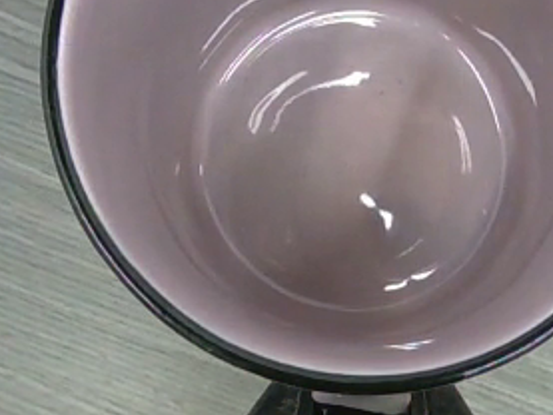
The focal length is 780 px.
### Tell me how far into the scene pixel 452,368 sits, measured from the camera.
About 9.8 centimetres.

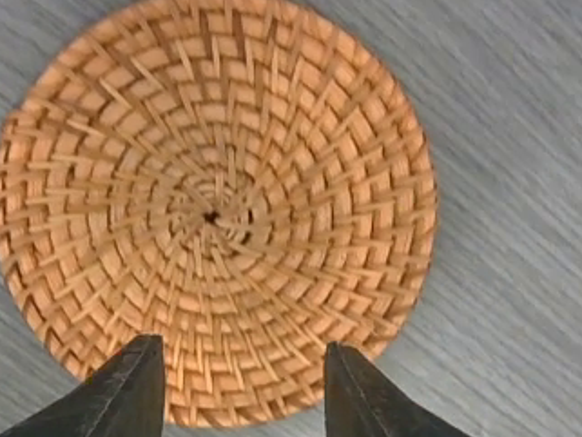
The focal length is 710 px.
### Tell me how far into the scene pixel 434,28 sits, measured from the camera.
About 17.4 centimetres.

